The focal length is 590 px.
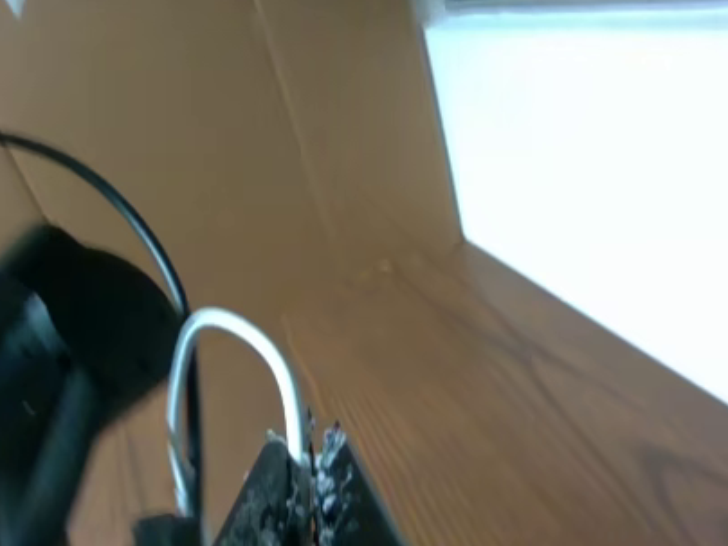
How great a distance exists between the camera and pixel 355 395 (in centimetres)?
74.2

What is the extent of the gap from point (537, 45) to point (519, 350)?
353 millimetres

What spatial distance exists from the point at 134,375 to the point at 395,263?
0.837 metres

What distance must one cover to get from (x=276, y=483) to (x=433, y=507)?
0.542 meters

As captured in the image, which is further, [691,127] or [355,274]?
[355,274]

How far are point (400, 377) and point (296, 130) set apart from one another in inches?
15.40

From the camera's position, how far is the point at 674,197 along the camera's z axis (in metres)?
0.566

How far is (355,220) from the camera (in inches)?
37.52

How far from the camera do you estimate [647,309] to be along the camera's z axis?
2.166 ft

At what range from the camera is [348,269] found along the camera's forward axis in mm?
983

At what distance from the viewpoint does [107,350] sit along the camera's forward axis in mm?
178

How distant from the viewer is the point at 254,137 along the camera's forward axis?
84.8 cm

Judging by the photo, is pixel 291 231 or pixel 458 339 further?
pixel 291 231

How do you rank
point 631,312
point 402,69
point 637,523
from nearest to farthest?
point 637,523
point 631,312
point 402,69

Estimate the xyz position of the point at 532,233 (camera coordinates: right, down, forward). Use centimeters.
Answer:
(22.4, -5.4, 82.3)

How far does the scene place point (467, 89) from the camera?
83.5cm

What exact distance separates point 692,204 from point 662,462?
0.769 feet

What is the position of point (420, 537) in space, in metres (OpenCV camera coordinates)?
(0.051, 0.244, 0.545)

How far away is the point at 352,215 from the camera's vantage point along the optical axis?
94.6cm

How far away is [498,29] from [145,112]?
18.53 inches

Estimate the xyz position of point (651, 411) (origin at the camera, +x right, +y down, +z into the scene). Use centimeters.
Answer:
(28.4, 13.9, 61.7)

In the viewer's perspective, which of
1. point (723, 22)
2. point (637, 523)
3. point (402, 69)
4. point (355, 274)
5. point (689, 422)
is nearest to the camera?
point (723, 22)

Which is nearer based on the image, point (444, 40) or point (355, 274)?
point (444, 40)
